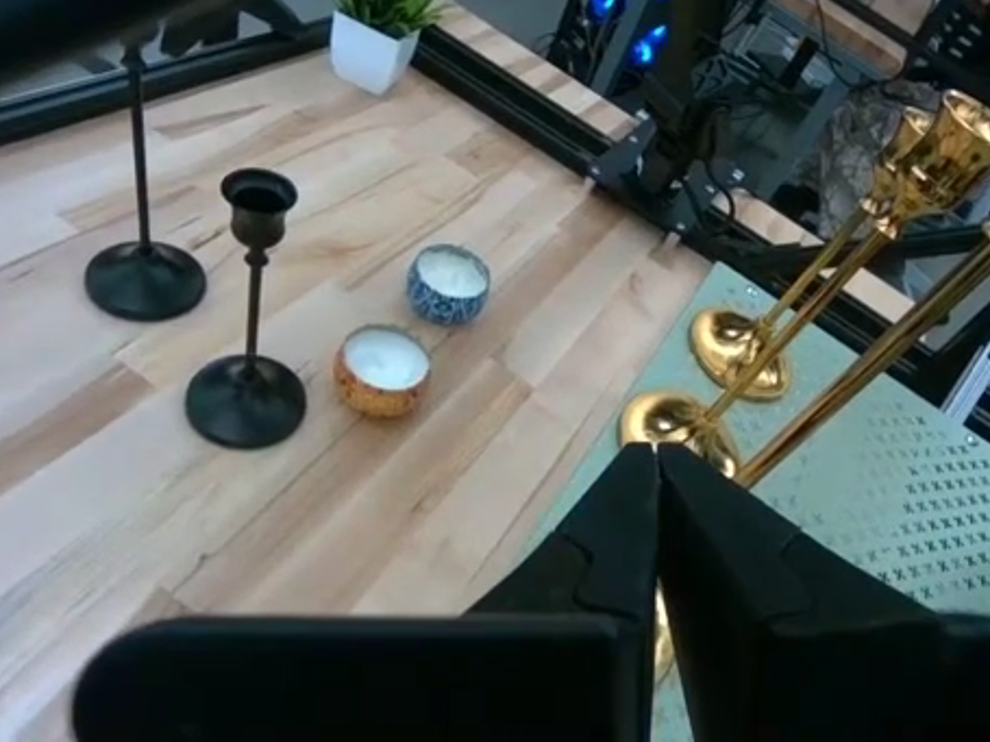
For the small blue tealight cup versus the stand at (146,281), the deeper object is the small blue tealight cup.
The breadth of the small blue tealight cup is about 6.5 cm.
